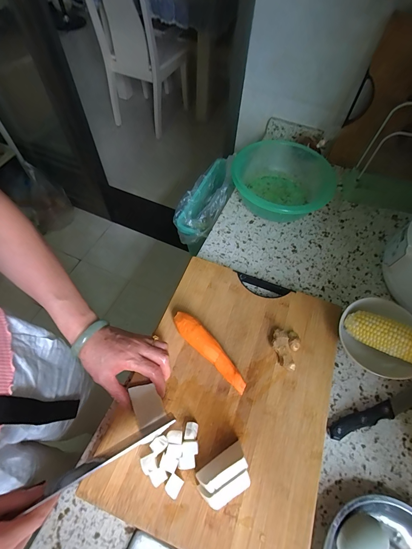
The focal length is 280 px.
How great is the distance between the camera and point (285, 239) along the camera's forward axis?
604 mm

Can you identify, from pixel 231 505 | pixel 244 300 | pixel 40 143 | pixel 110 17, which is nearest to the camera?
pixel 231 505

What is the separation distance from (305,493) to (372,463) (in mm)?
121

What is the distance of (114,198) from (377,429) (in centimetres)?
164.6

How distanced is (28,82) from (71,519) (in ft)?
4.875

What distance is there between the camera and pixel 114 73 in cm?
181.6

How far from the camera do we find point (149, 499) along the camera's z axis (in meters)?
0.350

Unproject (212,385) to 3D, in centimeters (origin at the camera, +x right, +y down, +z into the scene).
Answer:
(1.1, 17.2, 42.5)

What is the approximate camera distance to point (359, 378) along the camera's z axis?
461 mm

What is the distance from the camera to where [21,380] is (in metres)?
0.377

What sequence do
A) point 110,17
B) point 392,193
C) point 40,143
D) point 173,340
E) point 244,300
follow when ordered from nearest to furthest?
point 173,340 → point 244,300 → point 392,193 → point 40,143 → point 110,17

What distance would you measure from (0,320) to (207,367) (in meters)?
0.298

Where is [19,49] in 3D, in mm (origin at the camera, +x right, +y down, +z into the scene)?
(-711, -861, 1051)

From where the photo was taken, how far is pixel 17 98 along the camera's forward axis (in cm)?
121.9

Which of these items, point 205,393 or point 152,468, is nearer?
point 152,468

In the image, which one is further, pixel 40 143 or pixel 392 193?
pixel 40 143

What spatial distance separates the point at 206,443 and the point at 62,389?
27.8 cm

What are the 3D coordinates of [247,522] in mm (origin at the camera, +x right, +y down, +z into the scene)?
(52, 310, 343)

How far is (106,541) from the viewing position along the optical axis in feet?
1.137

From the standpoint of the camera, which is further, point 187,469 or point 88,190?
point 88,190

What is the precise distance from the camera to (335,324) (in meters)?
0.486

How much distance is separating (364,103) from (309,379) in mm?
623

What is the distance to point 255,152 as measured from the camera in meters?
0.689
